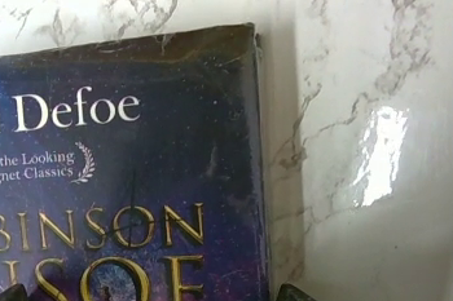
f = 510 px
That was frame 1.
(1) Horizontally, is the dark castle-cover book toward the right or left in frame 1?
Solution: left
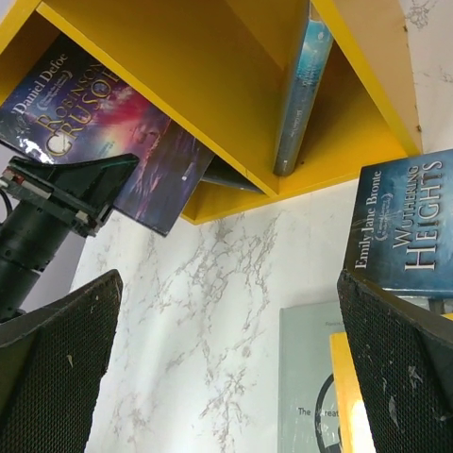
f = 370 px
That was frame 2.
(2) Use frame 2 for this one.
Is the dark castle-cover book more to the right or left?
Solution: right
